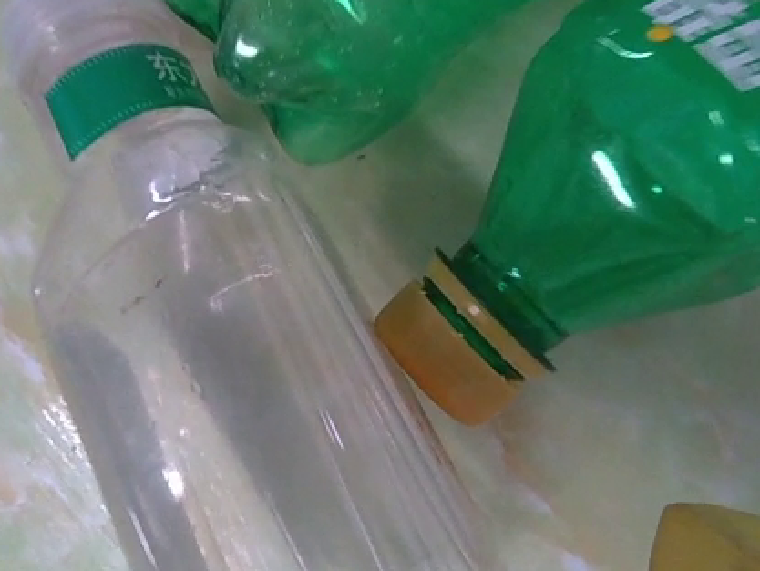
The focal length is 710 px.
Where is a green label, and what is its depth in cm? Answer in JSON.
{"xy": [123, 84], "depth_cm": 14.8}
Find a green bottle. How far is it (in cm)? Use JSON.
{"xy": [684, 159], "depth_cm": 10.8}
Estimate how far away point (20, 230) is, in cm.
20.1
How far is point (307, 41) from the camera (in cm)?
12.6
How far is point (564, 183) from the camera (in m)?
0.12
